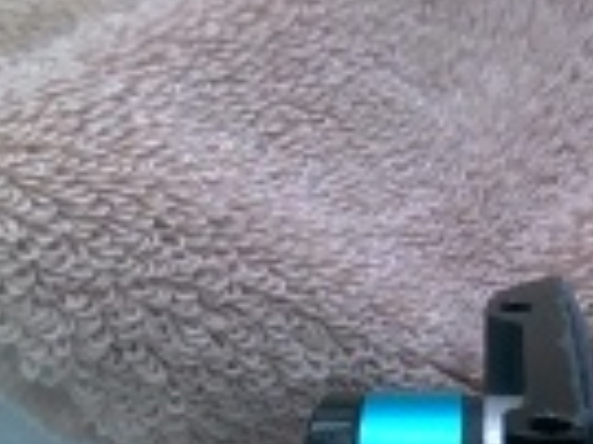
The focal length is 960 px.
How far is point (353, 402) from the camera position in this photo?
86 mm

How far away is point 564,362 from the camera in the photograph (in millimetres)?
86

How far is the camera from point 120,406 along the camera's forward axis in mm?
108

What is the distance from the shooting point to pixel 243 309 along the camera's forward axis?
0.106m

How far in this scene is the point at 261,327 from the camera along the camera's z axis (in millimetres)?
105

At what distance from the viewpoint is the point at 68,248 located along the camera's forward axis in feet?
0.348

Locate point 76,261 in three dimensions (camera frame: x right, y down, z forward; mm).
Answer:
(-22, 4, 106)

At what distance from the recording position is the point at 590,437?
7.6 centimetres

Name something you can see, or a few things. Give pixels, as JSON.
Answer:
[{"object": "towel", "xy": [441, 72]}]

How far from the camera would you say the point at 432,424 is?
81 millimetres
